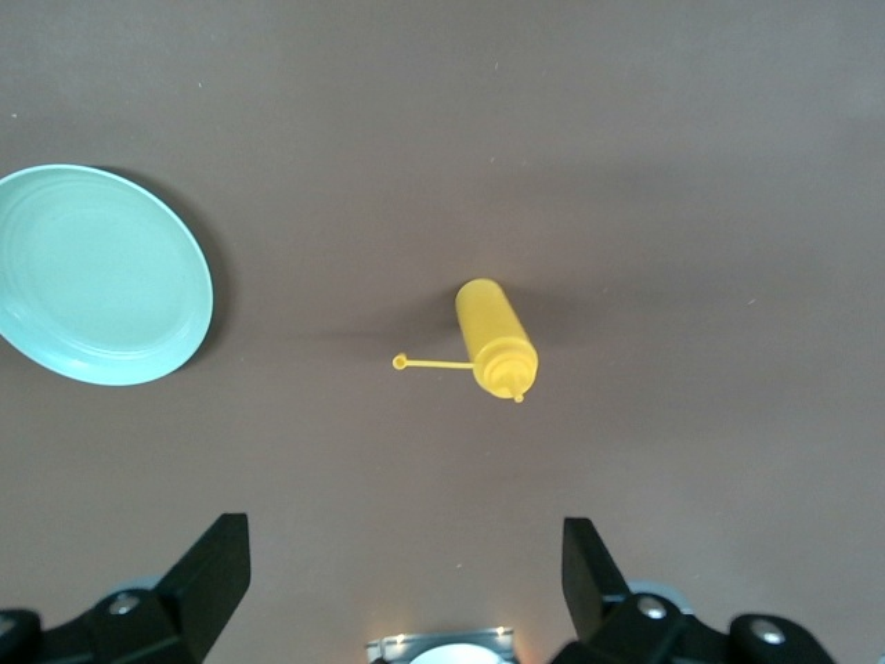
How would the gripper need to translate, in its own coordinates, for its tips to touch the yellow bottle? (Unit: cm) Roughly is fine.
5 cm right, 2 cm up, 21 cm forward.
